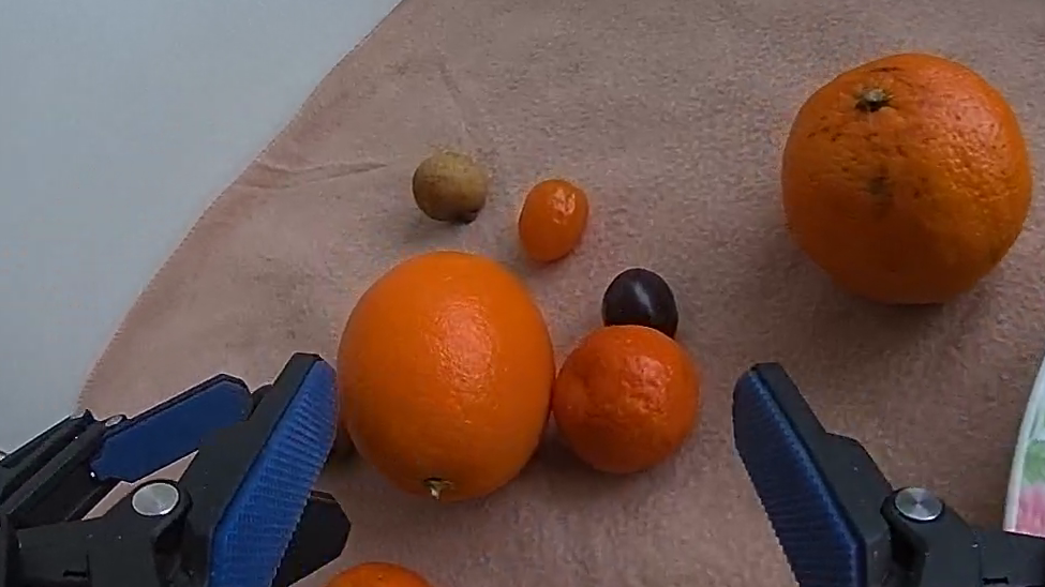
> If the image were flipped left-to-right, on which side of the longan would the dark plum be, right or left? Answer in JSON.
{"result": "left"}
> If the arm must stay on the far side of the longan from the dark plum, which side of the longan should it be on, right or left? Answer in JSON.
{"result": "left"}
